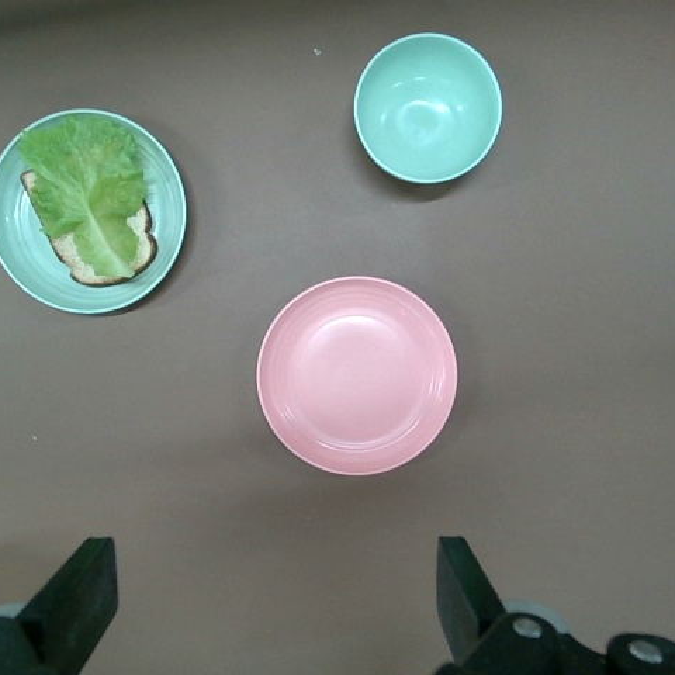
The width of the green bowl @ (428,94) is 13.4 cm.
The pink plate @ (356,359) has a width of 19.8 cm.
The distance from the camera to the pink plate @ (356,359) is 55.9 cm.
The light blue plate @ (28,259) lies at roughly 54.8 cm from the camera.
